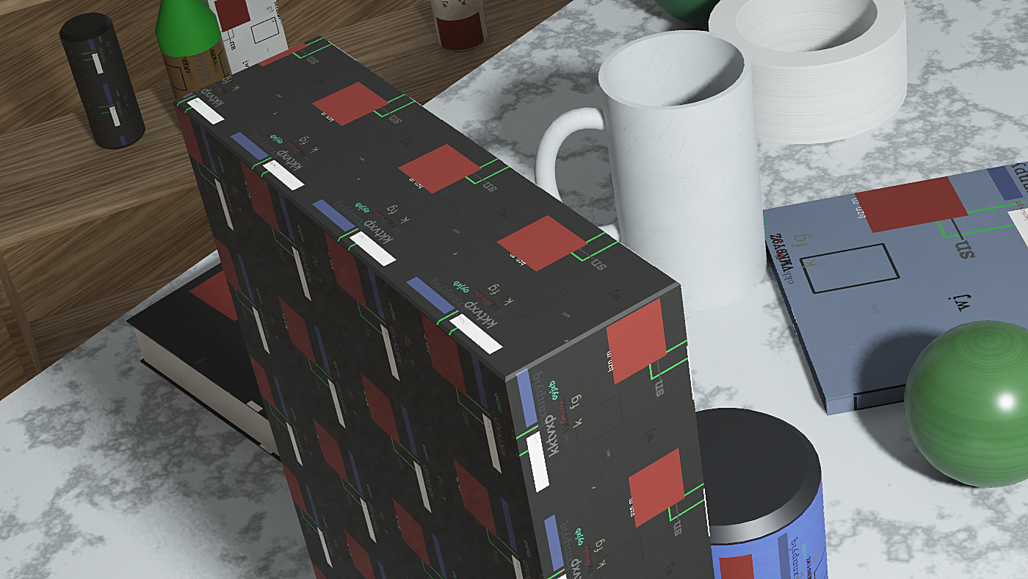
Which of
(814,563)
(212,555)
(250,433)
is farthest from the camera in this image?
(250,433)

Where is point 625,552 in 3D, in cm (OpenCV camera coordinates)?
(3.1, 7.2, 50.3)

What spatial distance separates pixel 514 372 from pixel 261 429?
0.412 meters

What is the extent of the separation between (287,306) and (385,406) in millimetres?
58

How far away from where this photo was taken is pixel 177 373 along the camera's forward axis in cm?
88.8

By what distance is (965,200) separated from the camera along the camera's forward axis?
906 mm

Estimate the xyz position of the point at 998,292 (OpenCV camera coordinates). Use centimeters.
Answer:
(22.3, 0.1, 84.7)

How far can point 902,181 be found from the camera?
943 mm

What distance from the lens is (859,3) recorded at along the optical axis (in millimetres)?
1014

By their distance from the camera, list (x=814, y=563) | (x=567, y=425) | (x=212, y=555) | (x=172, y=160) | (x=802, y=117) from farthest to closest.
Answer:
1. (x=172, y=160)
2. (x=802, y=117)
3. (x=212, y=555)
4. (x=814, y=563)
5. (x=567, y=425)

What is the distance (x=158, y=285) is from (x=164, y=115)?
24.7cm

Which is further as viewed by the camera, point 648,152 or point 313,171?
point 648,152

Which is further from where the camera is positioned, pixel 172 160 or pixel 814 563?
pixel 172 160

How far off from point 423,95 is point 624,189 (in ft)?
3.403

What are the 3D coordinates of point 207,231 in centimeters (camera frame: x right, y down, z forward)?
(-36.5, -6.9, 218.5)

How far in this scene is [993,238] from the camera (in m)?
0.879

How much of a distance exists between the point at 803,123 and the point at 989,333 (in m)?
0.265

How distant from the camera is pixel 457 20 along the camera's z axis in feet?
6.255

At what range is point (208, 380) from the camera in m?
0.861

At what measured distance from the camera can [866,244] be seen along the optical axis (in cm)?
89.0

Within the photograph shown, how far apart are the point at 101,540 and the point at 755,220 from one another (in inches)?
13.20

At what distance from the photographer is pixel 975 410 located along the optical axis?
0.721m

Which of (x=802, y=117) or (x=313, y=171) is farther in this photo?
(x=802, y=117)
